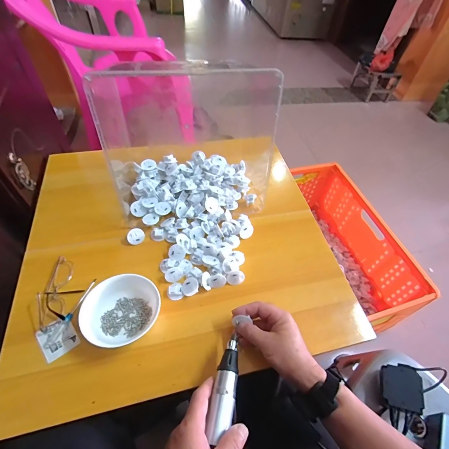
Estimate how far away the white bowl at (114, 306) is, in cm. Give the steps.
Endpoints: (78, 309), (160, 309)
Real size ≈ 13.1 cm
Size in the image = 160 - 78 = 82 px
Focal length ≈ 280 px
Distance = focal length * real size / size in the image = 280 * 13.1 / 82 = 44.7 cm
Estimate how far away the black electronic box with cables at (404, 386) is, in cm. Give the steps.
Endpoints: (401, 364), (402, 410)
Real size ≈ 9.7 cm
Size in the image = sqrt((402 - 401)^2 + (410 - 364)^2) = 46 px
Distance = focal length * real size / size in the image = 280 * 9.7 / 46 = 59.0 cm
